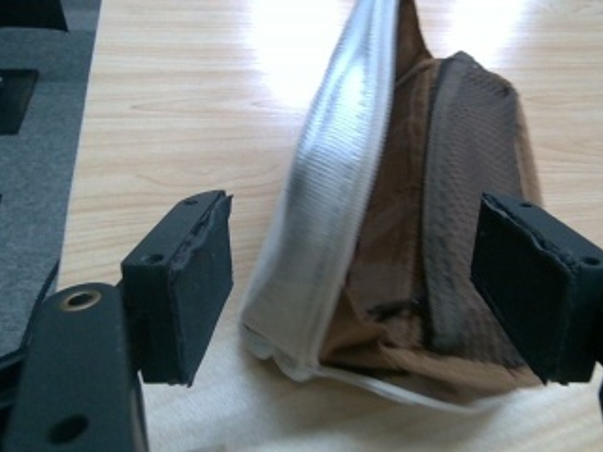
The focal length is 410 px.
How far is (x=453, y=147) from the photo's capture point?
0.186 m

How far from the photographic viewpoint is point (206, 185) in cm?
23.0

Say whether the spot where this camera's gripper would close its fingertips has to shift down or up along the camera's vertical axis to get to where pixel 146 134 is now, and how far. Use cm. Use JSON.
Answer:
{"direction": "up", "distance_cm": 5.0}

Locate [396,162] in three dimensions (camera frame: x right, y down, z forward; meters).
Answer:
(0.049, -0.033, 0.209)

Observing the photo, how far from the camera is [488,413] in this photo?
0.534 ft

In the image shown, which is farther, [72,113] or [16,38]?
[16,38]

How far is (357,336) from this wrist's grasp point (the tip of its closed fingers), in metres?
0.045

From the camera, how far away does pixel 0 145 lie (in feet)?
3.663

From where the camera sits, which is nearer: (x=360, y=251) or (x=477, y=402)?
(x=477, y=402)

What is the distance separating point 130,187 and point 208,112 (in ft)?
0.252

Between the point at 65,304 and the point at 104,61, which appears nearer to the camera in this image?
the point at 65,304

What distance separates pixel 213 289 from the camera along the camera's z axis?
96mm

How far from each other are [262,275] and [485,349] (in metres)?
0.080

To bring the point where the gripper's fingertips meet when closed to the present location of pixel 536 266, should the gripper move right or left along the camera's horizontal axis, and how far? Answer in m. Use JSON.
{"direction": "right", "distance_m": 0.036}

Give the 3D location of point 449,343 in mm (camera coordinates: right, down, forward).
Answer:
(50, 40, 134)

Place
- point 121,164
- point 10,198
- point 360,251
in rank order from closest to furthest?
point 360,251
point 121,164
point 10,198

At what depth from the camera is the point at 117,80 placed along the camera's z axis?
0.284 meters

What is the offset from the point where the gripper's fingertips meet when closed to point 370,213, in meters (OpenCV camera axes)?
(0.023, -0.002, 0.097)

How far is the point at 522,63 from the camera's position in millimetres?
359

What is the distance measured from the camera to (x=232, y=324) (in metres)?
0.179

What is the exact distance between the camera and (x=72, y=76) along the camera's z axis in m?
1.327

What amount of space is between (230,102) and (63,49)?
145.1cm

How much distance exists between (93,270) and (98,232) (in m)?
0.022

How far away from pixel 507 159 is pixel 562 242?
0.137 metres

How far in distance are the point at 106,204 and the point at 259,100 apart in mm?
123

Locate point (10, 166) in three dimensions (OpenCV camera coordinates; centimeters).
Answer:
(-73.3, -15.0, 107.7)

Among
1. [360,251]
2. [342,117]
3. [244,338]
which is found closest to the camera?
[342,117]
